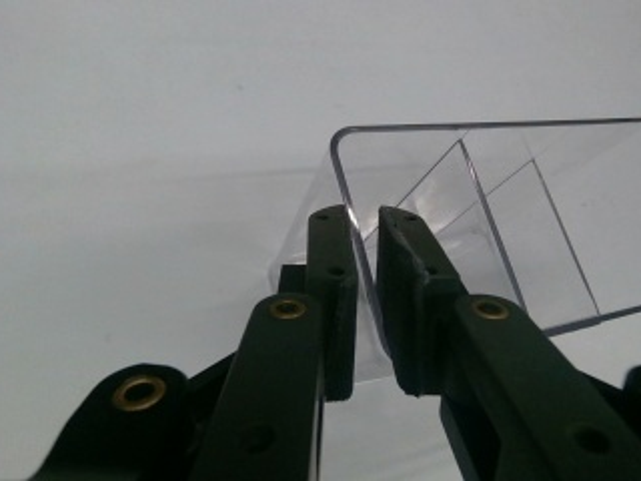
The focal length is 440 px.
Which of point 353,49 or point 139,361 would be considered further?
point 353,49

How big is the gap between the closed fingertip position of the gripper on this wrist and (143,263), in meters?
0.12

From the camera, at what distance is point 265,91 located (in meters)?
0.23

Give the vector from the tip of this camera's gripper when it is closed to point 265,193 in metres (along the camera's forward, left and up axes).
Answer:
(0.100, 0.039, 0.025)

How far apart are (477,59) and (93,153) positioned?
0.787 feet

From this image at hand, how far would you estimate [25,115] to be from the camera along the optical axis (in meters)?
0.20

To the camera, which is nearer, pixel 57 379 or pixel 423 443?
pixel 57 379

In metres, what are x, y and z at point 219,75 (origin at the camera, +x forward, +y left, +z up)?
(0.229, 0.053, 0.087)

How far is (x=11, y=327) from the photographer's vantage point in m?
0.16

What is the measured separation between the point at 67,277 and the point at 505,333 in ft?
0.55

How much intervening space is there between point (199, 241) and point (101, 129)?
0.231ft

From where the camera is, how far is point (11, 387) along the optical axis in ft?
0.52

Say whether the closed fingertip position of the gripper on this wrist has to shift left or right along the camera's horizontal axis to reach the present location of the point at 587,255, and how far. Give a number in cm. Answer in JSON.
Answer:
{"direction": "right", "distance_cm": 14.3}

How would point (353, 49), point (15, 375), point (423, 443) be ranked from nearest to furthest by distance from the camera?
point (15, 375) → point (423, 443) → point (353, 49)

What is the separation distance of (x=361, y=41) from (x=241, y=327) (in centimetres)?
18.7

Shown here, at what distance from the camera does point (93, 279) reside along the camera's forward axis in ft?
0.58

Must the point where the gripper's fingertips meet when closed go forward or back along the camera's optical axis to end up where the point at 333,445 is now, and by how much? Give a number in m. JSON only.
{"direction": "forward", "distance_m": 0.065}

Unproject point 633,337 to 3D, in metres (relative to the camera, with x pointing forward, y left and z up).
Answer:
(0.235, -0.175, -0.054)

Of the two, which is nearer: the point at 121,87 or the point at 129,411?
the point at 129,411

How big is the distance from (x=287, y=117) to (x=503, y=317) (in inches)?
7.19

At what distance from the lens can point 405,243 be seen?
0.310 feet

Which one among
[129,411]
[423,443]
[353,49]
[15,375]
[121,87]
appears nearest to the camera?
[129,411]

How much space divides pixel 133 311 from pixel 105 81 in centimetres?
11.5

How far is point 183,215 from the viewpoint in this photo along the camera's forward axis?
197 mm

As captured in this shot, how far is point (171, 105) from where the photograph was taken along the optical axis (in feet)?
0.71

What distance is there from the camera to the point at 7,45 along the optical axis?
0.21 meters

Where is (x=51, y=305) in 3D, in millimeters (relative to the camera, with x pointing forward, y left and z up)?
(170, 104, -25)
